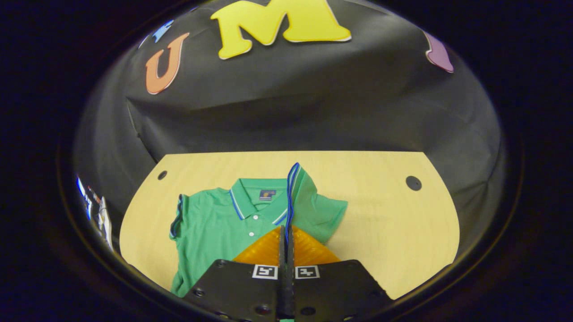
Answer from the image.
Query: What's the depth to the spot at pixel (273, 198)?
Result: 28.8 cm.
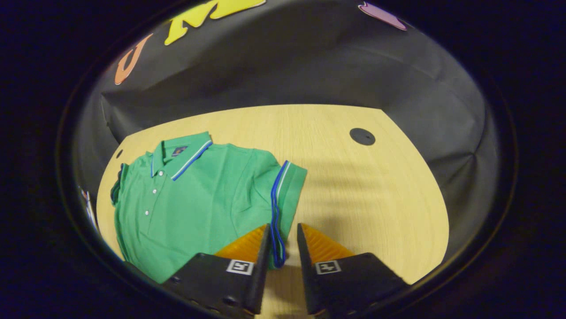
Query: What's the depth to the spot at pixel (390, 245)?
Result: 12.9 cm.
